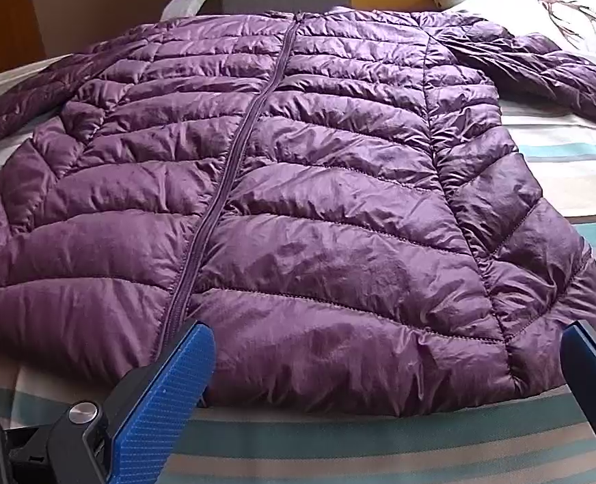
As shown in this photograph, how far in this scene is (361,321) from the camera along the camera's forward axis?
0.617ft

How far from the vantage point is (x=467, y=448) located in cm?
16.9

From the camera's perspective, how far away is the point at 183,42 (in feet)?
1.51

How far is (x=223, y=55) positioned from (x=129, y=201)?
0.24 metres

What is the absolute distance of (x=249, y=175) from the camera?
0.907 feet

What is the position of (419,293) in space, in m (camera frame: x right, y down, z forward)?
(0.058, 0.025, 0.198)

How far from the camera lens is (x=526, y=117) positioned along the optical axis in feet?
1.17

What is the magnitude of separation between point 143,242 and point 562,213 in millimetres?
282

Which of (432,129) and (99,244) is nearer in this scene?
(99,244)

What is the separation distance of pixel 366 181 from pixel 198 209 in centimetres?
10.9

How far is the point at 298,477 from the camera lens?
17.3 centimetres

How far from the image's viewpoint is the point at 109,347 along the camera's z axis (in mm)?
184

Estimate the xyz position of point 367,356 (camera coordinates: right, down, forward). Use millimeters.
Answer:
(28, 50, 177)

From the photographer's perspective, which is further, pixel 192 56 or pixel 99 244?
pixel 192 56

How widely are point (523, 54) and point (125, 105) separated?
1.377 ft

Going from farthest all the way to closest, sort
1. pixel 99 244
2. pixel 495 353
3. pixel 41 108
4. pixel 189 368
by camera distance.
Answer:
pixel 41 108, pixel 99 244, pixel 495 353, pixel 189 368

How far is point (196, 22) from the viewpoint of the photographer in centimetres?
52.0

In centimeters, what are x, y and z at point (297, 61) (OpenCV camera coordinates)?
(-0.6, -18.8, 41.6)

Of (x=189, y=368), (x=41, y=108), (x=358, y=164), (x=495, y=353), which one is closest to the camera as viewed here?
(x=189, y=368)

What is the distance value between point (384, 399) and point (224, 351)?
73 millimetres

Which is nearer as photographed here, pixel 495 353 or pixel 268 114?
pixel 495 353

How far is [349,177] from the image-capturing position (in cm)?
27.1

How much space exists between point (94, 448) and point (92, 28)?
5.925 feet
